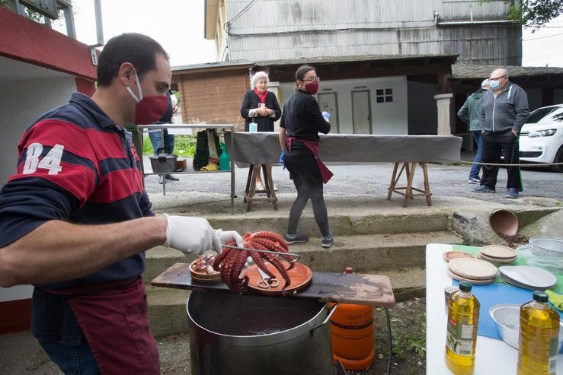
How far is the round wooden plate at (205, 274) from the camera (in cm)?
207.2
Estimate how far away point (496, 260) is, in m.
1.936
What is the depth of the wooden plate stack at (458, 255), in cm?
205.1
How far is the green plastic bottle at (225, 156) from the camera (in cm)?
490.2
